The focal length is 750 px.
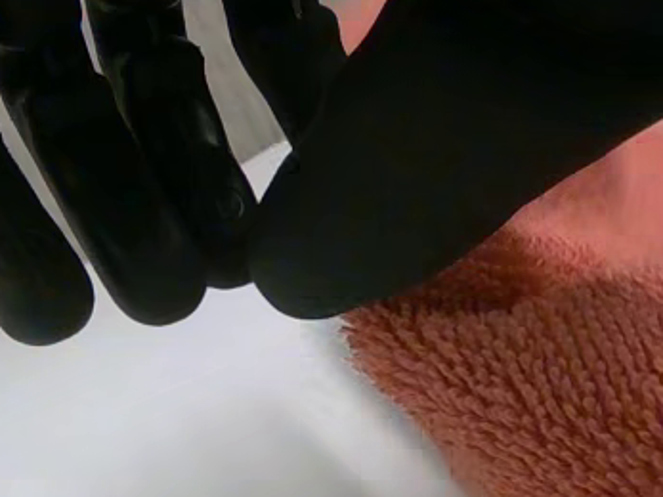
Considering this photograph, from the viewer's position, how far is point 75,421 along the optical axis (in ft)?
1.29

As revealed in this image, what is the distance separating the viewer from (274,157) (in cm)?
67.1

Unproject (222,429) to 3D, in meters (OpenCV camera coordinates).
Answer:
(-0.049, 0.081, 0.329)

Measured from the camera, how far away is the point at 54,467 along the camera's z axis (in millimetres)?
358

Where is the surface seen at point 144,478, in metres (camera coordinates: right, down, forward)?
(-0.083, 0.102, 0.319)

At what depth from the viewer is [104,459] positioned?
1.132 feet

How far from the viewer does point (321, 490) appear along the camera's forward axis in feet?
0.87

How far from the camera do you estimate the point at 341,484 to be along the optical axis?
10.43 inches

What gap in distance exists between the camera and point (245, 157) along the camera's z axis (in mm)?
690

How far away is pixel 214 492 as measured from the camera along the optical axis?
0.29 metres

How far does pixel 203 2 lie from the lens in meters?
0.65

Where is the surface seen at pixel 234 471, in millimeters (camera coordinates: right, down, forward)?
(-40, 91, 298)
